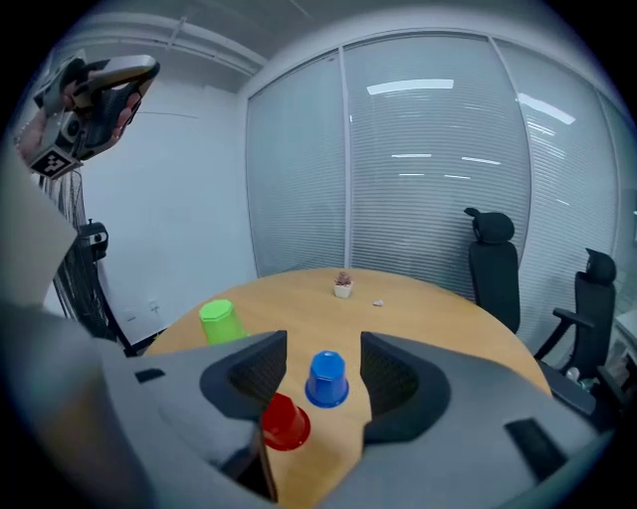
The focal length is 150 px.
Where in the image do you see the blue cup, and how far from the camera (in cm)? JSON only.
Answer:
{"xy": [325, 378], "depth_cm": 16.5}

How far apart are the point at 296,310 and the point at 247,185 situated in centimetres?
148.5

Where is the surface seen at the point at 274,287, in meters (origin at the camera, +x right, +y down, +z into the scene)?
(-0.181, 0.119, 0.571)

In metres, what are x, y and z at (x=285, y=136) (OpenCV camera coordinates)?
(-0.284, -0.982, 1.009)

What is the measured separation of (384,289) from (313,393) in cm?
43.7

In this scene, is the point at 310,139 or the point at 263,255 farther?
the point at 263,255

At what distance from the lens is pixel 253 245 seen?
5.184 feet

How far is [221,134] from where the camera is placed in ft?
3.686

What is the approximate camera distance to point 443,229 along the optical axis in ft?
2.211

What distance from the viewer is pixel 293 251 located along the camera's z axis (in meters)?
1.282

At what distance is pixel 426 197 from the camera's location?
67.9cm

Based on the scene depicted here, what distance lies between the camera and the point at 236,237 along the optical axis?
1470 mm

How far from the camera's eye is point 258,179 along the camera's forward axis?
1.279 metres

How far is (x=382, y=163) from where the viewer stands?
2.444 ft

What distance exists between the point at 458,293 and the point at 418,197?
616 millimetres

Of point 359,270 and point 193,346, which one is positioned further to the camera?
point 359,270

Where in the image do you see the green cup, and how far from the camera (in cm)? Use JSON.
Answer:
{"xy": [219, 321], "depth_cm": 16.5}

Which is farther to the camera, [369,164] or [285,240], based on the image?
[285,240]

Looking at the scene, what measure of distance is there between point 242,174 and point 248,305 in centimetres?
149.2
